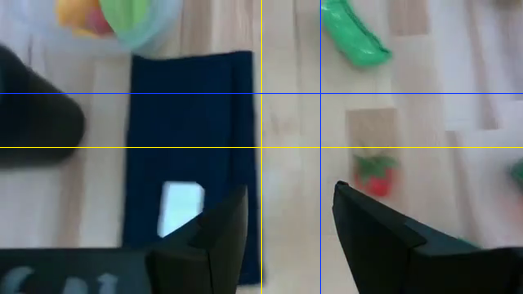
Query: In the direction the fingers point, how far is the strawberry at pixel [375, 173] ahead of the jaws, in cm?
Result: About 9.8 cm.
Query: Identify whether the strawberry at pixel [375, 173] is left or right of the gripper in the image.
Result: Right.
